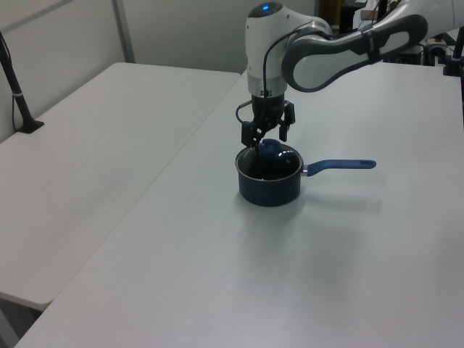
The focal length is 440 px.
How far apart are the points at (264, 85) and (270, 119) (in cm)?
11.7
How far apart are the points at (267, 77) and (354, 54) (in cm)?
19.5
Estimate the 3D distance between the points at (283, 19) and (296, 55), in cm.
10.1
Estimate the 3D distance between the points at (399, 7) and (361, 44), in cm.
9.3
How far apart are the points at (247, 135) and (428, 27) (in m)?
0.421
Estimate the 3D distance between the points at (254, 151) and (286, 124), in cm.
10.4
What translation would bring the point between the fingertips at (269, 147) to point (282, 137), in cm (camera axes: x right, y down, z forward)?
3.4, -2.6, 1.2
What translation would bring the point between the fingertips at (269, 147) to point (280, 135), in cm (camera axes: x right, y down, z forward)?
2.9, -3.0, 1.7
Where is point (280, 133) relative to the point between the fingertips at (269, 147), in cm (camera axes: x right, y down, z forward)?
3.0, -3.5, 1.0
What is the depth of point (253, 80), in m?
0.935
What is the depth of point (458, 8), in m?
0.767
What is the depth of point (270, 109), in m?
0.975
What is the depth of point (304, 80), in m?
0.813
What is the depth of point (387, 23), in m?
0.772
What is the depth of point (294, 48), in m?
0.802
